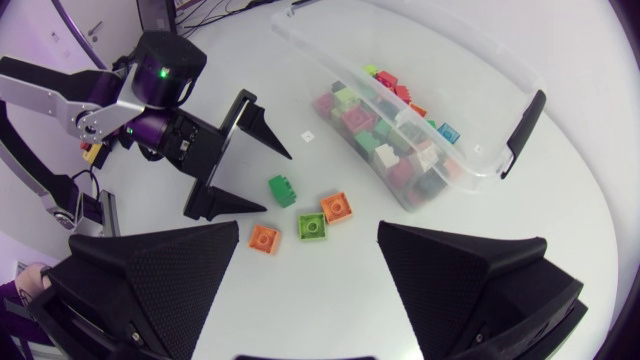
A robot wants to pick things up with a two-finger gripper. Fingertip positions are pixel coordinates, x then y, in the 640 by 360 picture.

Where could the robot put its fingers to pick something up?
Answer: [[261, 260], [274, 223]]

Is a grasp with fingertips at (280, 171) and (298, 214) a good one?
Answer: No

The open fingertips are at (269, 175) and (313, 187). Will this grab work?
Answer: No

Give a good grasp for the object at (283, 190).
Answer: [[270, 201], [300, 185]]

